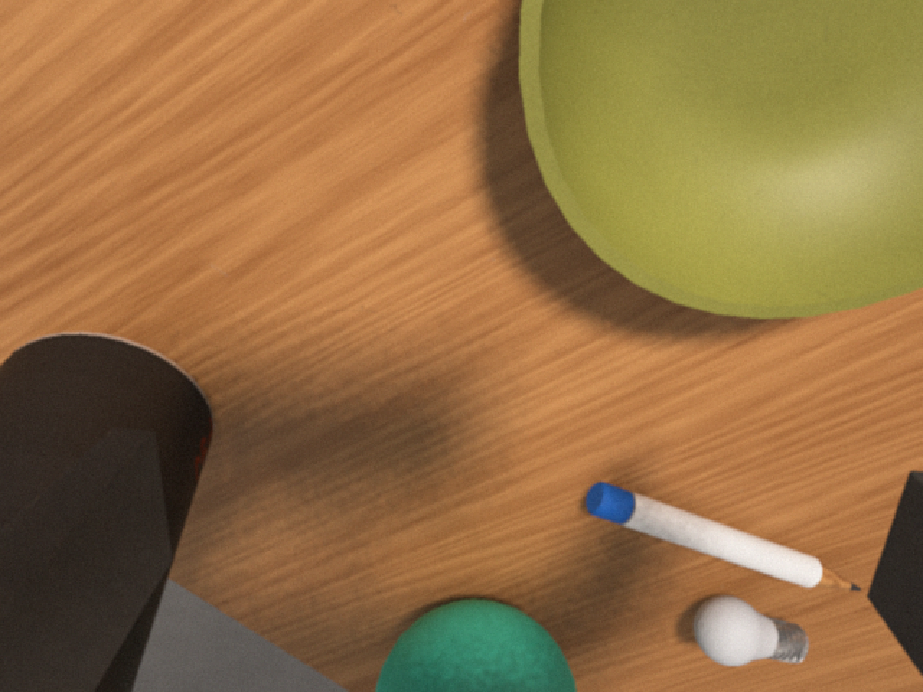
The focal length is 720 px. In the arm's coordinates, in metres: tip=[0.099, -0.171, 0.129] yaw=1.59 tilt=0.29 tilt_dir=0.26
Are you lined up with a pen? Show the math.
Pen: at (710, 537)
Going straight down, the gripper lands at: (489, 234)
Error right in the image: about 0.074 m
Error up in the image: about -0.099 m
Image right, in the arm's axes = (cos(yaw), sin(yaw)) = (cos(1.59), sin(1.59)) = (-0.019, 1.000)
Image up, in the arm's axes = (-sin(yaw), cos(yaw)) = (-1.000, -0.019)
Move = error right * image right + error up * image up = 0.074 * (-0.019, 1.000) + (-0.099) * (-1.000, -0.019) = (0.098, 0.076) m
New position = tip + move = (0.099, -0.171) + (0.098, 0.076) = (0.197, -0.095) m
Length of the move = sqrt(0.098^2 + 0.076^2) = 0.124 m
Lined up (within 0.02 m)? 0.124 >= 0.02, so no
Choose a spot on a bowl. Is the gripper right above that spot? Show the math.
Bowl: at (736, 144)
Going straight down, the gripper lands at: (489, 234)
Error right in the image: about 0.047 m
Error up in the image: about 0.025 m
Image right, in the arm's axes = (cos(yaw), sin(yaw)) = (cos(1.59), sin(1.59)) = (-0.019, 1.000)
Image up, in the arm's axes = (-sin(yaw), cos(yaw)) = (-1.000, -0.019)
Move = error right * image right + error up * image up = 0.047 * (-0.019, 1.000) + 0.025 * (-1.000, -0.019) = (-0.026, 0.047) m
New position = tip + move = (0.099, -0.171) + (-0.026, 0.047) = (0.073, -0.124) m
Length of the move = sqrt((-0.026)^2 + 0.047^2) = 0.054 m
Lined up (within 0.02 m)? 0.054 >= 0.02, so no
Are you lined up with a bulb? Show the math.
Bulb: at (746, 633)
Going straight down, the gripper lands at: (489, 234)
Error right in the image: about 0.094 m
Error up in the image: about -0.141 m
Image right, in the arm's axes = (cos(yaw), sin(yaw)) = (cos(1.59), sin(1.59)) = (-0.019, 1.000)
Image up, in the arm's axes = (-sin(yaw), cos(yaw)) = (-1.000, -0.019)
Move = error right * image right + error up * image up = 0.094 * (-0.019, 1.000) + (-0.141) * (-1.000, -0.019) = (0.139, 0.097) m
New position = tip + move = (0.099, -0.171) + (0.139, 0.097) = (0.238, -0.074) m
Length of the move = sqrt(0.139^2 + 0.097^2) = 0.169 m
Lined up (within 0.02 m)? 0.169 >= 0.02, so no
